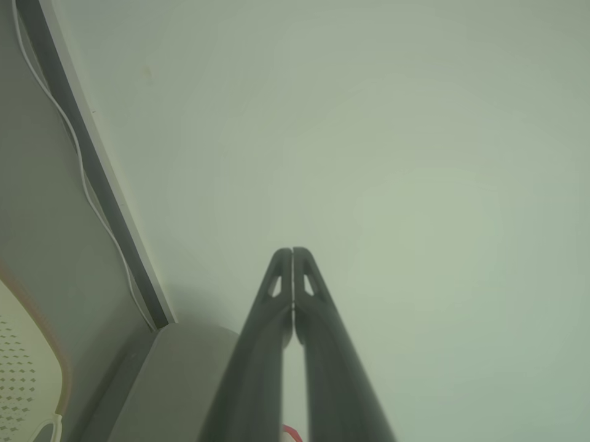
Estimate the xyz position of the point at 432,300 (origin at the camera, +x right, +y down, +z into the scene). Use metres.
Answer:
(0.392, 0.226, 0.834)

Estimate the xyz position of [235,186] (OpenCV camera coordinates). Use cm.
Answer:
(-13.9, -8.0, 70.7)

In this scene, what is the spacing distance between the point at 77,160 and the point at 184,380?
0.55m

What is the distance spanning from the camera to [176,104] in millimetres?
624

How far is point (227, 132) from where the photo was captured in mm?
647

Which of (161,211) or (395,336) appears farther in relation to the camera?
(395,336)

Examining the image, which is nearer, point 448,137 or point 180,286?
point 448,137

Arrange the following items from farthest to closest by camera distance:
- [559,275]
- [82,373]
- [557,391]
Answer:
1. [557,391]
2. [559,275]
3. [82,373]

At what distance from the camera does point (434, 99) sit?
58.8cm

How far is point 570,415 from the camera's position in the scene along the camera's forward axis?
1.03 metres

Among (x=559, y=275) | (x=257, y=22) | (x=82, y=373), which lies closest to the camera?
(x=257, y=22)

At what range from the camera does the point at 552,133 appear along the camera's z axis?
0.60m

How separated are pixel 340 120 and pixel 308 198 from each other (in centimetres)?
18.8

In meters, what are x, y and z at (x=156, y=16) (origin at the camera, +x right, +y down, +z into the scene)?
(-0.253, -0.375, 0.550)

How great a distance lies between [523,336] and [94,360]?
117.8cm

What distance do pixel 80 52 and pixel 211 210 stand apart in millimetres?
408

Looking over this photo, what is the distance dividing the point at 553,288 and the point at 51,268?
1207mm

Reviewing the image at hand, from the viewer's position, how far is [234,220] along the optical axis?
751 millimetres

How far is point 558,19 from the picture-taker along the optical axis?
0.51m

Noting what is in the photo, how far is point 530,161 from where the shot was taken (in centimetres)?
63.1

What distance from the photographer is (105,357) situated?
702mm

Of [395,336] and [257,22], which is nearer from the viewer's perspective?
[257,22]

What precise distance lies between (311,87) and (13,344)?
63.3cm
